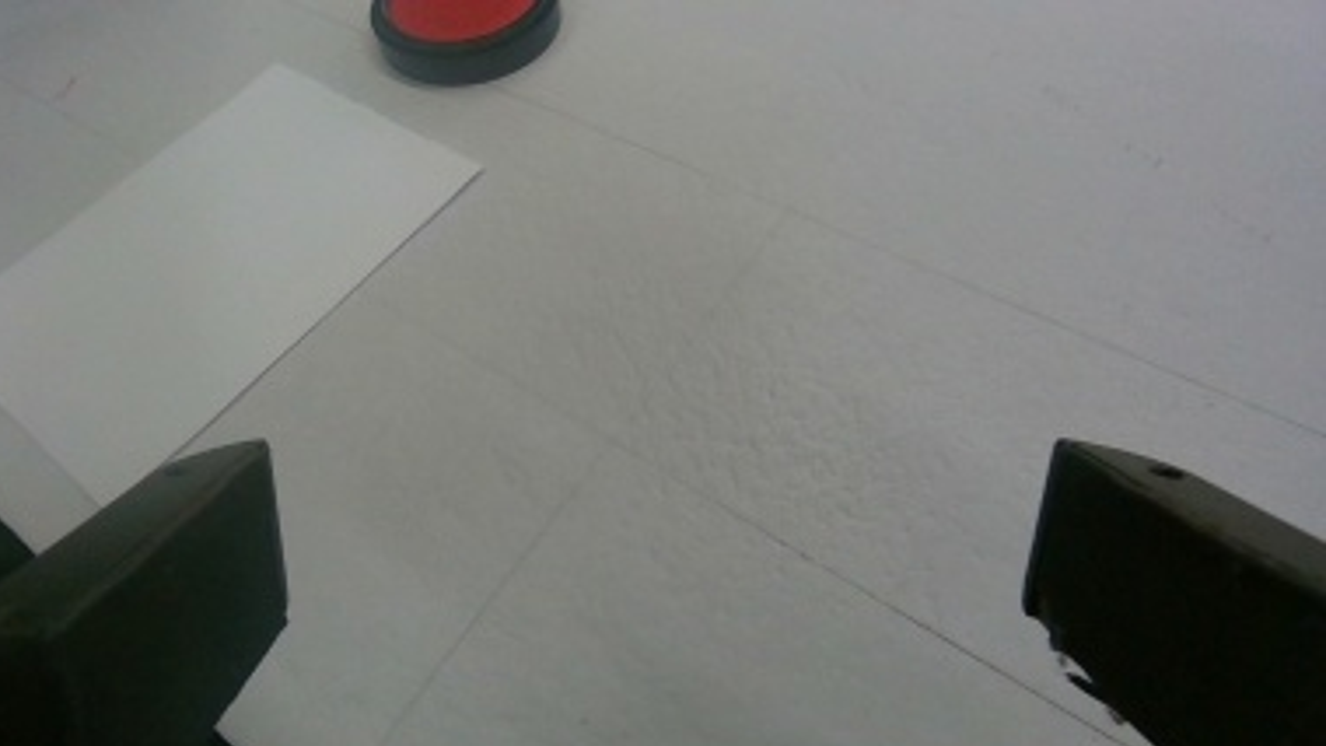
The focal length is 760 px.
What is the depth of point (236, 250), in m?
0.240
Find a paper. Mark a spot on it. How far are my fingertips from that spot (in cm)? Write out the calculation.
Where the fingertips would meet: at (643, 463), depth ≈ 11.2 cm
Paper: at (117, 337), depth ≈ 22.7 cm
Forward = object depth - fingertip depth = 22.7 - 11.2 = 11.5 cm
Right of the fingertips ≈ -14.9 cm
Down from the fingertips ≈ -3.1 cm
Distance = sqrt(forward^2 + right^2 + down^2) = sqrt(11.5^2 + (-14.9)^2 + (-3.1)^2) = 19.1 cm
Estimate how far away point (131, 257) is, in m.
0.242
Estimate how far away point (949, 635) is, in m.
0.164
